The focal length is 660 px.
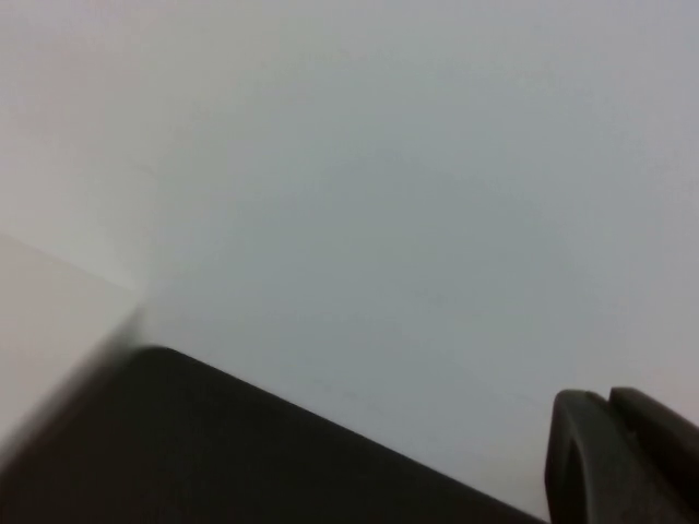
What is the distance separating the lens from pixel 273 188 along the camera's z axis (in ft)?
1.828

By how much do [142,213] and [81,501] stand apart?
0.249 m

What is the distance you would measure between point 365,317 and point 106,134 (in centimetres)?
27.4

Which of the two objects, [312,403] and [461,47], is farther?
[312,403]

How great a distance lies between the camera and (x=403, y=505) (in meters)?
0.591

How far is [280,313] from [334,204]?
4.82 inches

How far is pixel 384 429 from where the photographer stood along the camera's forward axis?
63.5 cm

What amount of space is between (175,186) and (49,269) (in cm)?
15.9

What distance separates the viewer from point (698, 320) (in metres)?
0.524

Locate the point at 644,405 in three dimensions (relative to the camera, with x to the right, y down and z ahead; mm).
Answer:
(47, 21, 104)

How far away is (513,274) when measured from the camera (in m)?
0.541

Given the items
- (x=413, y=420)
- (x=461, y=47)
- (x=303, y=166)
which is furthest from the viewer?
(x=413, y=420)

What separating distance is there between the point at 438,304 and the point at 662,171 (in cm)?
19.9

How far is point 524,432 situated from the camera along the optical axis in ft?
1.981

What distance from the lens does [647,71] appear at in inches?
17.72

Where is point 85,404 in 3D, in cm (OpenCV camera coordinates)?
(-21.5, 11.0, 54.9)

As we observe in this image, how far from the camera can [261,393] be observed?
0.644 meters

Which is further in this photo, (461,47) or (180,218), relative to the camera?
(180,218)

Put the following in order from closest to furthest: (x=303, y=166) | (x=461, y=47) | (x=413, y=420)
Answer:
(x=461, y=47), (x=303, y=166), (x=413, y=420)

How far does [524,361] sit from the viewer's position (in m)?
0.573

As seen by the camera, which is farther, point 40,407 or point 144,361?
point 144,361

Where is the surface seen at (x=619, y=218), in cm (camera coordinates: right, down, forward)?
(20.7, -4.0, 50.2)

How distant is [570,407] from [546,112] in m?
0.413
